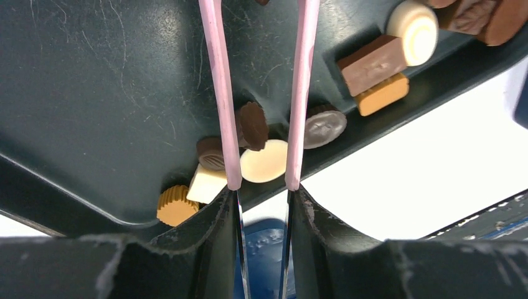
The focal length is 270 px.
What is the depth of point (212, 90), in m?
0.16
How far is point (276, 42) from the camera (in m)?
0.15
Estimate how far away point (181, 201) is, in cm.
19.1
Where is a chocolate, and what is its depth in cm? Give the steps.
Pixel: (377, 61)
Endpoints: (344, 78), (402, 47)
Size in pixels = sqrt((402 - 344)^2 + (78 - 47)^2) = 66 px
Physical size ≈ 3.6 cm
Depth = focal length * physical size / size in pixels = 270 * 3.6 / 66 = 14.7 cm
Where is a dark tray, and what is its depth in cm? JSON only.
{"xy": [109, 105], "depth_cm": 15.8}
